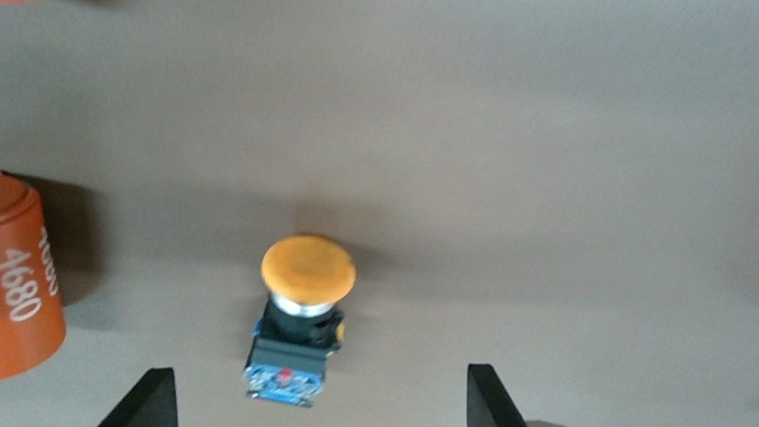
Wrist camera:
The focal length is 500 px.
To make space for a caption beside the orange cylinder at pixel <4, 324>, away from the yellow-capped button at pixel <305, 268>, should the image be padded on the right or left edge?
left
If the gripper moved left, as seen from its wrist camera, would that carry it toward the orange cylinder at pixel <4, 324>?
yes
